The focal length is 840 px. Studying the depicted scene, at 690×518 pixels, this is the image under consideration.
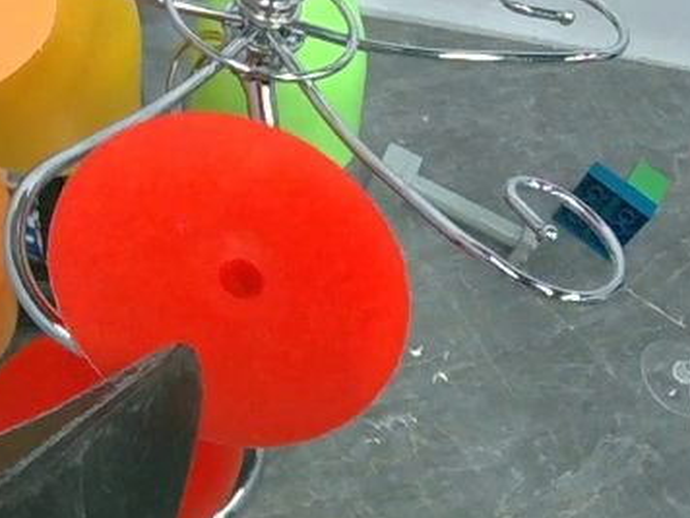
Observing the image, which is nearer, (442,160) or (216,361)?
(216,361)

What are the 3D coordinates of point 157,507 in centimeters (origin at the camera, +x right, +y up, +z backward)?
(-2.8, -3.8, -13.3)

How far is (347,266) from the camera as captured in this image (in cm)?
18.3

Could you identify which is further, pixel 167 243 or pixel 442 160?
pixel 442 160

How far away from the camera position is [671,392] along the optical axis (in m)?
0.635

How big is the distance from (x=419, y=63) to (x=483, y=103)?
0.228 feet

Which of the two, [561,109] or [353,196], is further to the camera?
[561,109]

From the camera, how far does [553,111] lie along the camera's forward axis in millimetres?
790

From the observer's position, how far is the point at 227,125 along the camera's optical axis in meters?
0.181

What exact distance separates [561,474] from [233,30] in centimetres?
42.5

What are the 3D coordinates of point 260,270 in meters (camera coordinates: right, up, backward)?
(-0.017, -0.002, -0.178)

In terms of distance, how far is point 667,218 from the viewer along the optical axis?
75.3 centimetres

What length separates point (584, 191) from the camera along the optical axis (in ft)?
2.294

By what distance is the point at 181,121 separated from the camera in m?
0.176

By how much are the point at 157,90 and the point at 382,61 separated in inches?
8.13

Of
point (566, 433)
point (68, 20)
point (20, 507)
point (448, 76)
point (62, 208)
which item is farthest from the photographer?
point (448, 76)

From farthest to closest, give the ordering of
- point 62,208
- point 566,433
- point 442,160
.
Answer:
point 442,160 > point 566,433 > point 62,208

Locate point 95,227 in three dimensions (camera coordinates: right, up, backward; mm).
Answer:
(-47, 6, -168)

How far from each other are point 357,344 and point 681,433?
51.8 centimetres

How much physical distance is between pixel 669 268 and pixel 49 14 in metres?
0.629

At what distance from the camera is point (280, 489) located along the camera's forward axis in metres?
0.506

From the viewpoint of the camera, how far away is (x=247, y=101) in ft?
0.841

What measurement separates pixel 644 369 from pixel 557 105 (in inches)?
11.27
